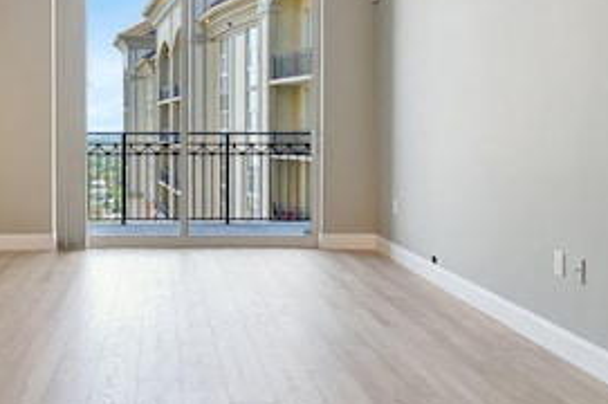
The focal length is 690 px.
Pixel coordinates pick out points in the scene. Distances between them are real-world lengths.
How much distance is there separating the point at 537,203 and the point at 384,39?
2715 mm

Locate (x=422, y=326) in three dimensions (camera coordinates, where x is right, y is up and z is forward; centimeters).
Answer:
(62, -67, 406)

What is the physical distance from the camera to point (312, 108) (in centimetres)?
642

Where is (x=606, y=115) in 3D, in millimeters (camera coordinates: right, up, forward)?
(1278, 391, 3257)

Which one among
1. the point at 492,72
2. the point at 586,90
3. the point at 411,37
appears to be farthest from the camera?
the point at 411,37

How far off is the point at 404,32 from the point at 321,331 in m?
2.83

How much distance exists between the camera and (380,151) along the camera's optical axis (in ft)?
20.8

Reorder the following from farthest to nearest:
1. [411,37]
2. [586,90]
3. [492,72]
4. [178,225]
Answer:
1. [178,225]
2. [411,37]
3. [492,72]
4. [586,90]

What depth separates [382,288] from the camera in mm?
4961

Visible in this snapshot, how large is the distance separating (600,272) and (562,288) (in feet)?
1.02

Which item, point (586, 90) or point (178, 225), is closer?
point (586, 90)

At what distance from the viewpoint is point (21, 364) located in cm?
305

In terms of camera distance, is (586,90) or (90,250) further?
(90,250)

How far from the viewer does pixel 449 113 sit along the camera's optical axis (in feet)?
16.0

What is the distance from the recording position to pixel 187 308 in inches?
165

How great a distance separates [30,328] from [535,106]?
292 centimetres

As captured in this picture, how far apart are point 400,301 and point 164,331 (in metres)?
1.61

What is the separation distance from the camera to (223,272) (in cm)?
527

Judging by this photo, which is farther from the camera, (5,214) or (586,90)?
(5,214)

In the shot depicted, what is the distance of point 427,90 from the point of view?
5269 millimetres

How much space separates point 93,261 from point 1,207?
3.60ft

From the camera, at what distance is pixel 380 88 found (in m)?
6.28

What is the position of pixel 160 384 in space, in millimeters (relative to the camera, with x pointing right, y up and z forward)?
(-620, -772, 2932)
